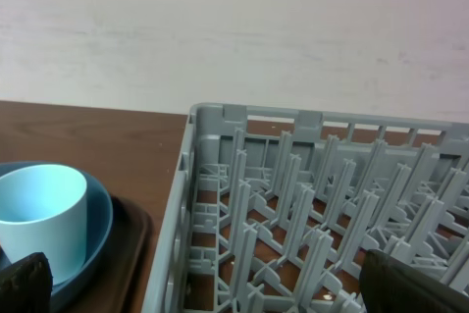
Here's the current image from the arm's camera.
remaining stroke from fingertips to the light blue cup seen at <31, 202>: 16.6cm.
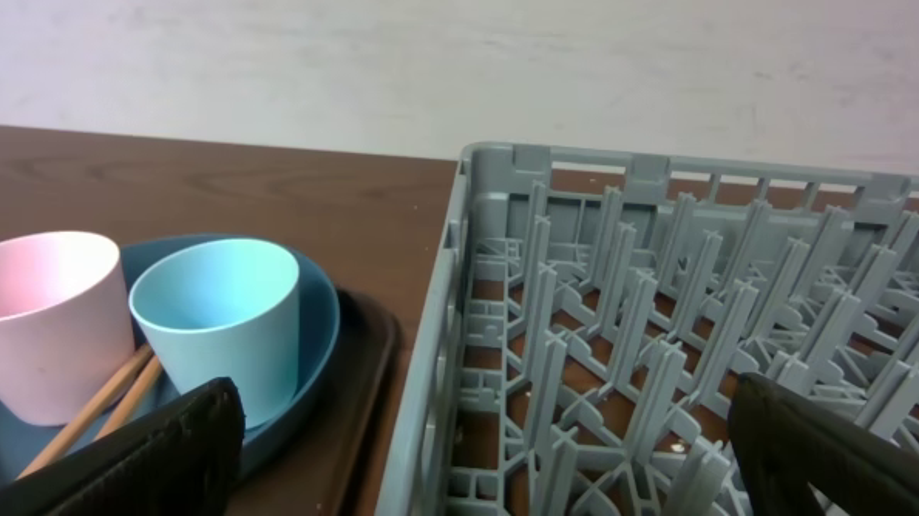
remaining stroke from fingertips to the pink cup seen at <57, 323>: 11.7cm.
